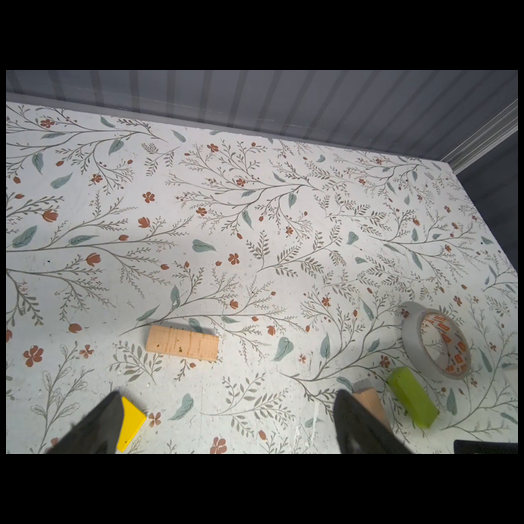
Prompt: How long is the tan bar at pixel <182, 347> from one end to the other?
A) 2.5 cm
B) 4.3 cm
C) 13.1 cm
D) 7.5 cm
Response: D)

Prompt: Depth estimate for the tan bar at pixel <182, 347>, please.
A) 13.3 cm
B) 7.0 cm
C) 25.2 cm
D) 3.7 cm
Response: C)

